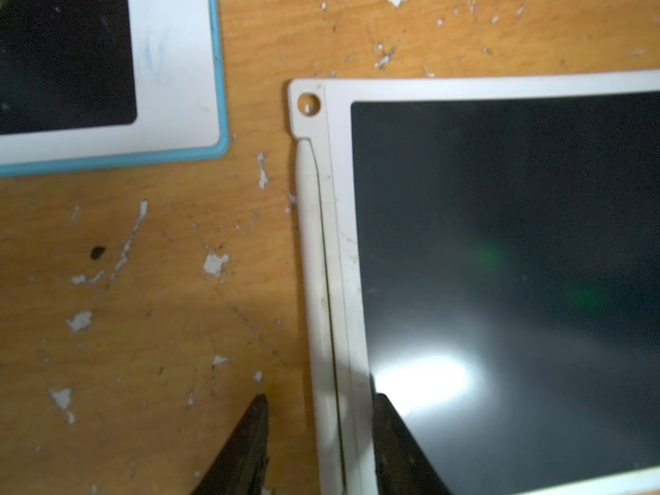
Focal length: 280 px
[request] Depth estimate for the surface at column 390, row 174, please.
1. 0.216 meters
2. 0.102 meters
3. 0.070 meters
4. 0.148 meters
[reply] 2
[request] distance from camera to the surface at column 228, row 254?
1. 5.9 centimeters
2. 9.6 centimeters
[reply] 2
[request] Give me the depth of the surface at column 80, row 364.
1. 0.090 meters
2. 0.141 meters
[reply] 1
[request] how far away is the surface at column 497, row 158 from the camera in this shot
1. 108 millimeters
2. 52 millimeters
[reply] 1
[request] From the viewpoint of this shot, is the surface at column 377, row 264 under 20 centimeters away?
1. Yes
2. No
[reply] 1
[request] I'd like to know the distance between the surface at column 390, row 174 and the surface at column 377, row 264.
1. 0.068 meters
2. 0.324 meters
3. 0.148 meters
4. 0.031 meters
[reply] 4
